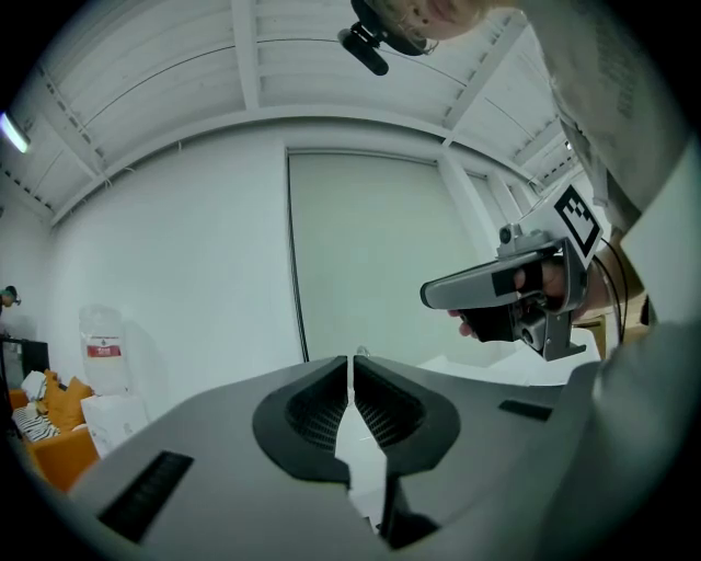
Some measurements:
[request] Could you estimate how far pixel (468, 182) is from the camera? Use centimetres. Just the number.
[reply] 127.0
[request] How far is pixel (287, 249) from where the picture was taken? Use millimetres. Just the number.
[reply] 801
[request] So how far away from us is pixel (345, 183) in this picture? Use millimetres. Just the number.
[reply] 1122
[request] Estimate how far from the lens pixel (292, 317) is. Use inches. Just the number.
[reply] 28.1
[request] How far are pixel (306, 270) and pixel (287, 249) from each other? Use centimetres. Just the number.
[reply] 17.0
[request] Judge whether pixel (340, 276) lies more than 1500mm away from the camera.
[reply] no
